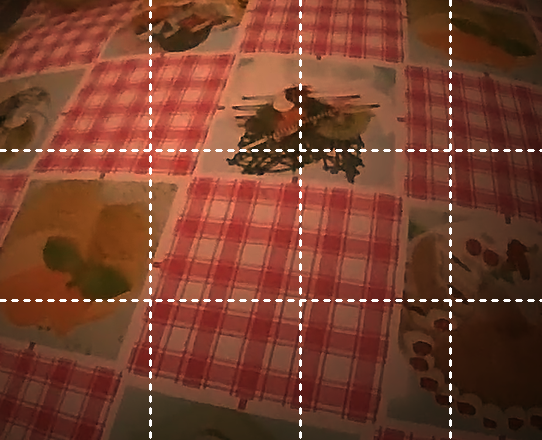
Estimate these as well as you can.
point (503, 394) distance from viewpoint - 0.193 meters.
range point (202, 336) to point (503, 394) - 0.149 meters.
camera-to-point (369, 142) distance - 0.286 meters.
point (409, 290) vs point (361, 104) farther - Point (361, 104).
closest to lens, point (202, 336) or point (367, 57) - Point (202, 336).
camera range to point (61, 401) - 0.209 meters.
